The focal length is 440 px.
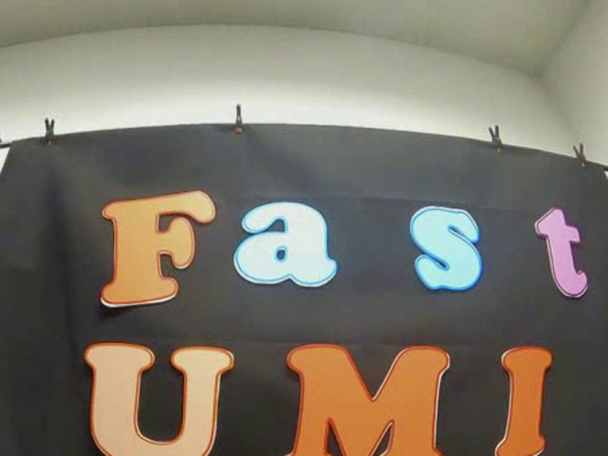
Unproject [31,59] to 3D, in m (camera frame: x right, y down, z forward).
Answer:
(-2.139, -1.822, 2.962)

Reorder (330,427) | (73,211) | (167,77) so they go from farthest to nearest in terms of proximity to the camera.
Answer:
(167,77) → (73,211) → (330,427)

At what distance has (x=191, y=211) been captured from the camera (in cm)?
111.4

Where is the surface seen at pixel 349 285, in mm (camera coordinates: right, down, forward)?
(110, 151, 1020)

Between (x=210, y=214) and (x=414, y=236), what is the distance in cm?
54.1

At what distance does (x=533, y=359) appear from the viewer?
98.1 centimetres

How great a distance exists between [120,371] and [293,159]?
0.830 metres

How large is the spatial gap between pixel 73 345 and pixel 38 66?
3236 mm

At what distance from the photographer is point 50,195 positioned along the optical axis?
110.7 cm

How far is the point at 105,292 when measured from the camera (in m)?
0.946

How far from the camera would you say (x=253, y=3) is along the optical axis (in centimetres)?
303.5

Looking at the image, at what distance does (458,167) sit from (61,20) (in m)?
3.404

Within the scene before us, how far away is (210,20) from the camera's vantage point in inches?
126.27

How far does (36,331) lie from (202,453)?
53.1cm

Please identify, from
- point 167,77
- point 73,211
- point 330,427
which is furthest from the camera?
point 167,77

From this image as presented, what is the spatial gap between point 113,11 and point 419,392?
143.27 inches

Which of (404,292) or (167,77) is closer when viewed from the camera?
(404,292)

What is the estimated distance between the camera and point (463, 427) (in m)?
0.871

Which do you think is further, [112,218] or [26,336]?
[112,218]

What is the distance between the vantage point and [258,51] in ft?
10.280

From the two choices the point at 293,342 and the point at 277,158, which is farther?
the point at 277,158

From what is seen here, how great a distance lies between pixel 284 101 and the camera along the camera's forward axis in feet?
9.447

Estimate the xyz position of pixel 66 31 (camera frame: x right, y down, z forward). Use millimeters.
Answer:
(-1836, -2107, 3041)
